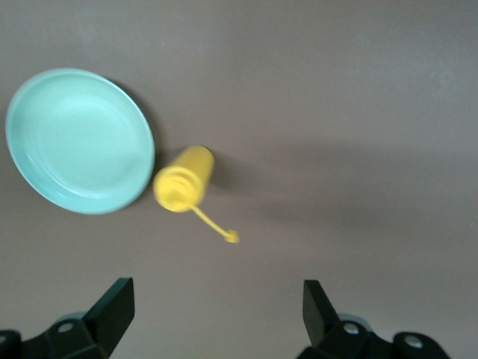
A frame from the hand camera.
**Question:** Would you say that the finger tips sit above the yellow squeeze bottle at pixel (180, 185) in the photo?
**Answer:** No.

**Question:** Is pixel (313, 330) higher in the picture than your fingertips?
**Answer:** No.

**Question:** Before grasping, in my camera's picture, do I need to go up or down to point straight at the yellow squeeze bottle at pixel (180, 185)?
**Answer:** Up, in its own frame.

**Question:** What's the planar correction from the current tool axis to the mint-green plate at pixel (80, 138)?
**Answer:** Translate 21.9 cm to the left and 9.1 cm up.

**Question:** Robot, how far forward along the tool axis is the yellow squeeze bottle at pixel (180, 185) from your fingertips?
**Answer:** About 12.6 cm, forward only.

